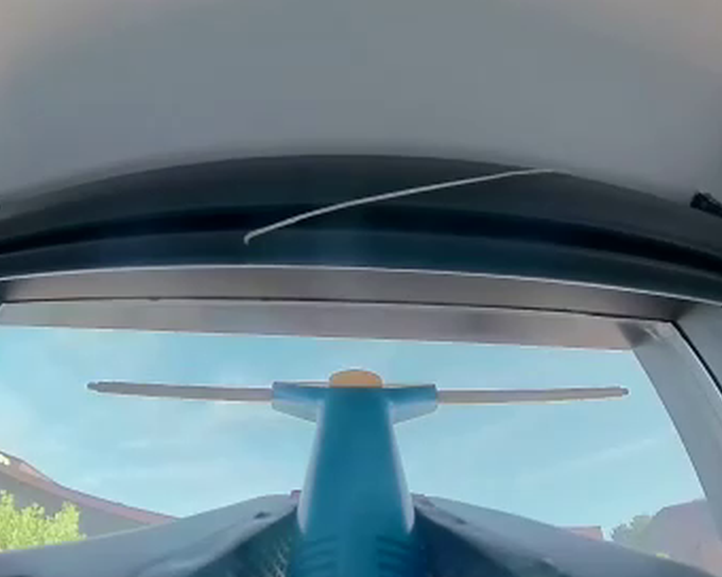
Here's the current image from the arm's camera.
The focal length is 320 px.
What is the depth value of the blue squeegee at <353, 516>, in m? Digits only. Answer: 0.084
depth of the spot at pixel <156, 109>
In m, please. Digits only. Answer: 0.244
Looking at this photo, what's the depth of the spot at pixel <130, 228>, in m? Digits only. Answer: 0.182
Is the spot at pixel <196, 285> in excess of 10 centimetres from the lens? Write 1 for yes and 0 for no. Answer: 1
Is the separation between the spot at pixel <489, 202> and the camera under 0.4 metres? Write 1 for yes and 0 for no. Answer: 1
